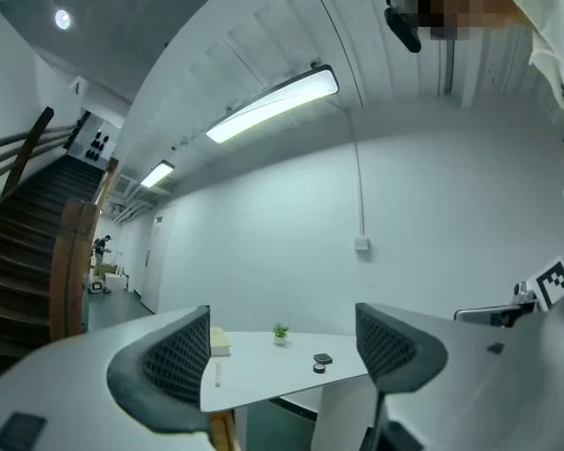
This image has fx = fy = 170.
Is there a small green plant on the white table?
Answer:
Yes, there is.
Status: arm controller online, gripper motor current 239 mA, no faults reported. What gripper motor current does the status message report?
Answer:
The gripper motor current is reported as 239 mA.
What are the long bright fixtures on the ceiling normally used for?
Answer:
Lighting the room
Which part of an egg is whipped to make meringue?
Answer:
The egg white
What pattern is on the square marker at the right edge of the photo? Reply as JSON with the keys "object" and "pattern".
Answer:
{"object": "square marker", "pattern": "black and white blocks"}
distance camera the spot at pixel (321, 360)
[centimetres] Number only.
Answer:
60
